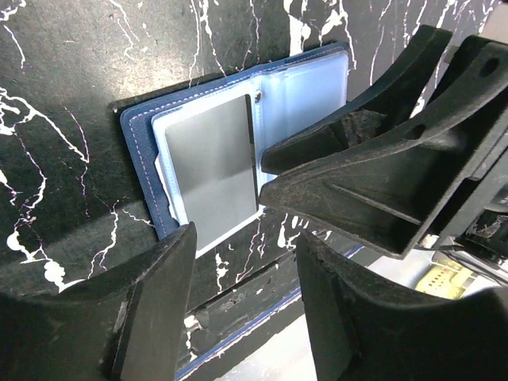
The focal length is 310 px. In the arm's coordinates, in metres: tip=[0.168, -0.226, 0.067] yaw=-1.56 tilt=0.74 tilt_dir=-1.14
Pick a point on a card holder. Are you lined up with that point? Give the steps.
Card holder: pixel (198, 140)
Spot straight below the gripper: (197, 193)
Offset right in the picture ~ 0.003 m
Offset up in the picture ~ 0.032 m
Picture right, in the arm's axes = (cos(yaw), sin(yaw)) = (cos(-1.56), sin(-1.56)) = (0.011, -1.000)
Picture up, in the arm's axes = (-sin(yaw), cos(yaw)) = (1.000, 0.011)
Move = offset right * picture right + offset up * picture up = 0.003 * (0.011, -1.000) + 0.032 * (1.000, 0.011) = (0.032, -0.003) m
New position = tip + move = (0.168, -0.226) + (0.032, -0.003) = (0.200, -0.229) m
Length of the move = sqrt(0.032**2 + (-0.003)**2) = 0.032 m
Lined up (within 0.02 m)? 0.032 >= 0.02, so no
